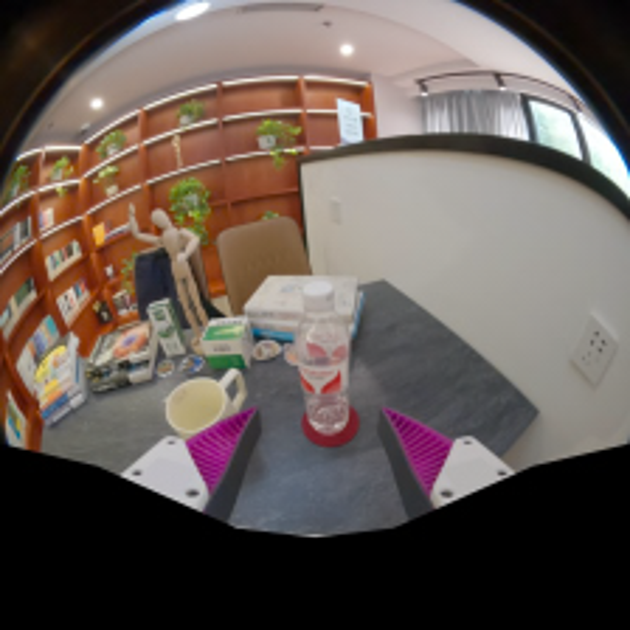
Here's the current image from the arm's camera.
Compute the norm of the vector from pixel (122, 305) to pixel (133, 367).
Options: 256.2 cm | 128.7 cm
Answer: 256.2 cm
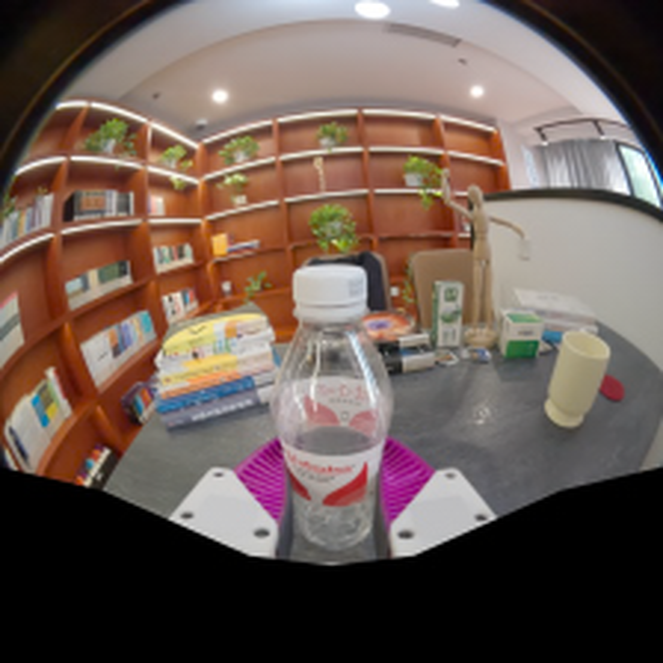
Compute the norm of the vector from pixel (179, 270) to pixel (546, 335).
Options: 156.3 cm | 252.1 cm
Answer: 252.1 cm
